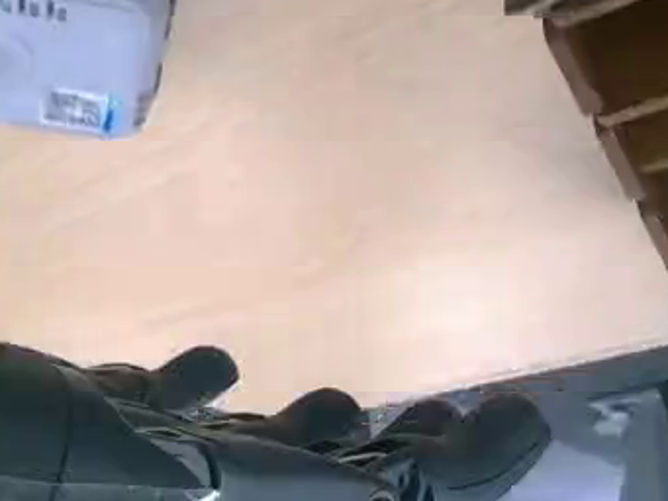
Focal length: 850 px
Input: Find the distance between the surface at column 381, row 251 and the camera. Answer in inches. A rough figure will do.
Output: About 19 inches.
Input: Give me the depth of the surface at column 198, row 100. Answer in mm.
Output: Close to 342 millimeters.
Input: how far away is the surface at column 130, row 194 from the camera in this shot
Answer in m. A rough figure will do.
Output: Looks like 0.41 meters.
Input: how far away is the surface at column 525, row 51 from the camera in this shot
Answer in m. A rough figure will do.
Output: Roughly 0.32 meters from the viewpoint.
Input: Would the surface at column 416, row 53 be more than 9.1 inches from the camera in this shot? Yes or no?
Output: Yes.
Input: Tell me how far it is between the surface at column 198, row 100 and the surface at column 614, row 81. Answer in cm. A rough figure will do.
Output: It's about 20 centimeters.
